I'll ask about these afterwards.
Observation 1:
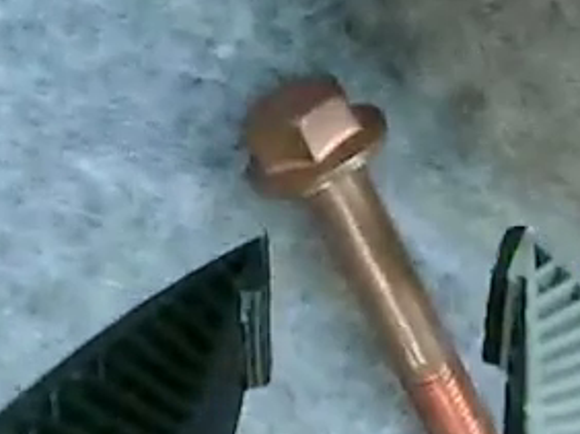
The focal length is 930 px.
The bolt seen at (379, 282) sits 13.0 centimetres from the camera.
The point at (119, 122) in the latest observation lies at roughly 12.4 centimetres from the camera.
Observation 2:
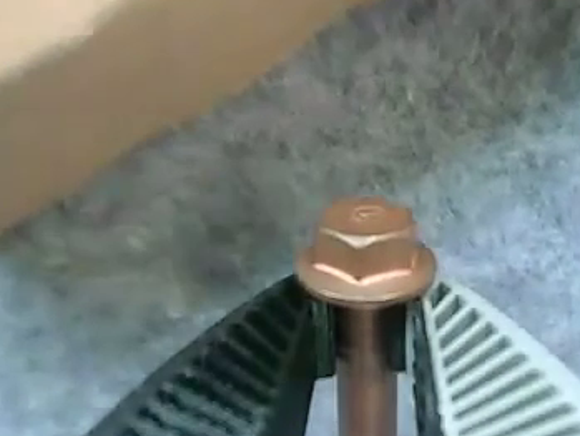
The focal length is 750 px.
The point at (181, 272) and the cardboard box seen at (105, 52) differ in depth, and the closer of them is the cardboard box seen at (105, 52).
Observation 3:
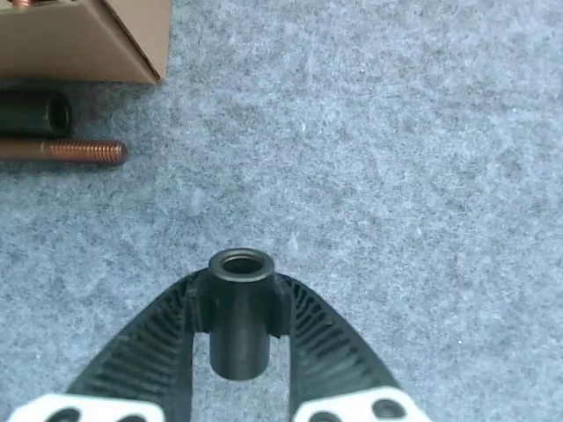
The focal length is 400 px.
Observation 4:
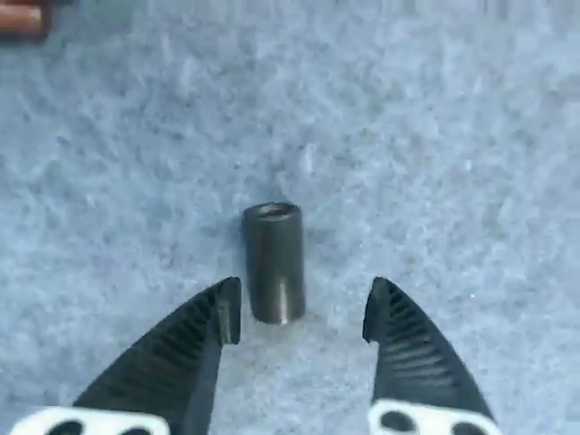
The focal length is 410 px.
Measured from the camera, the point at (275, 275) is 12.6 centimetres away.
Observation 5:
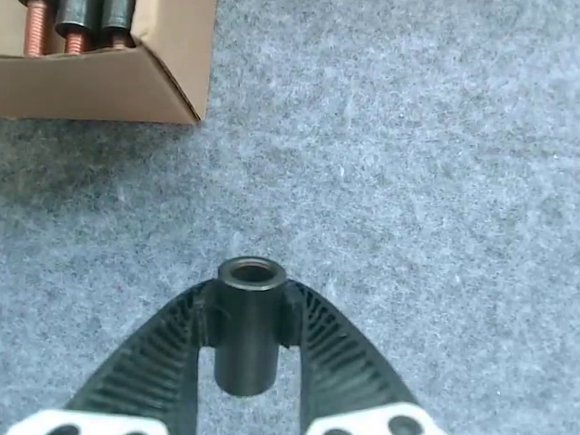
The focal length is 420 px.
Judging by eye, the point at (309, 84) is 18.2 centimetres from the camera.
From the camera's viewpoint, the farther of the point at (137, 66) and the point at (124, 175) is the point at (124, 175).
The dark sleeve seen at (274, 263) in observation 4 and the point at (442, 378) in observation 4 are 5.8 centimetres apart.
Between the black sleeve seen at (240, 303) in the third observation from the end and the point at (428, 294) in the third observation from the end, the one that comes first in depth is the black sleeve seen at (240, 303) in the third observation from the end.
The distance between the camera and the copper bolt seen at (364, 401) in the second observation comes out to 11.6 centimetres.
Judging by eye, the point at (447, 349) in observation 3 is 15.8 centimetres from the camera.
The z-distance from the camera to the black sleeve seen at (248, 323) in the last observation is 11.1 centimetres.
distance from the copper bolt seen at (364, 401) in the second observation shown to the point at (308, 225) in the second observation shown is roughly 4.2 centimetres
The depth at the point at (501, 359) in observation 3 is 15.8 centimetres.
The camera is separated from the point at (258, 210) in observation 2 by 15.0 centimetres.
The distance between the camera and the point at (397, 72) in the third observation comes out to 16.8 centimetres.
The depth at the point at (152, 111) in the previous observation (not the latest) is 12.5 centimetres.
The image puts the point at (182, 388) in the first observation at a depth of 10.3 centimetres.
